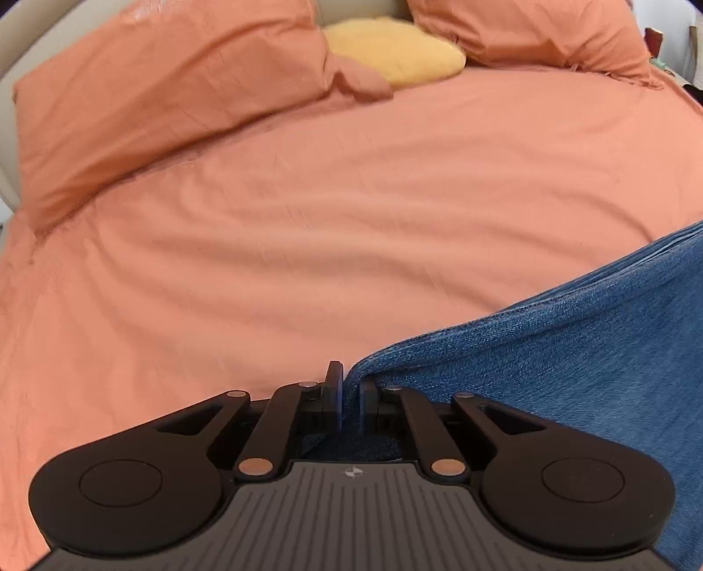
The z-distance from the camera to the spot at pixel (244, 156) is 31.6 centimetres.
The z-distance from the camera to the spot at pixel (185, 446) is 6.1 centimetres.
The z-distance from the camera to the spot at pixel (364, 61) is 38.6 centimetres.
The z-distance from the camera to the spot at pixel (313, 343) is 19.0 centimetres.
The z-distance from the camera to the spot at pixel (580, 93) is 30.8 centimetres.
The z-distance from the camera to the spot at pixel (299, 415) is 8.7 centimetres.
